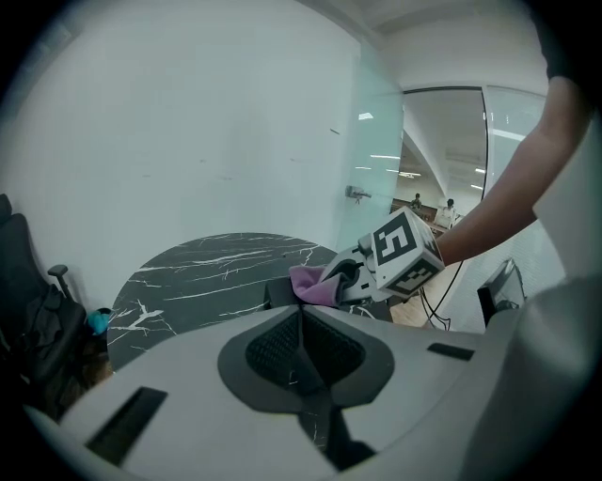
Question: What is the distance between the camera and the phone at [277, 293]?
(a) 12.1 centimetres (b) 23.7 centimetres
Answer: (b) 23.7 centimetres

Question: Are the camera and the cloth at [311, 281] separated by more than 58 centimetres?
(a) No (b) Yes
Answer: (a) No

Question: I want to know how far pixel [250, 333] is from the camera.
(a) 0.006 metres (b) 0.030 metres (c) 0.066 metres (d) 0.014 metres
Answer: (c) 0.066 metres

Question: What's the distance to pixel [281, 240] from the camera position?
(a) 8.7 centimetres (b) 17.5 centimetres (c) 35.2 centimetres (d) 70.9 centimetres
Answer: (d) 70.9 centimetres

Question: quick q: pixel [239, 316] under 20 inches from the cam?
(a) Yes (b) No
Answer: (a) Yes

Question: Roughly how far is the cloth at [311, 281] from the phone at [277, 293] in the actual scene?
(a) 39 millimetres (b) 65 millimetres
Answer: (b) 65 millimetres

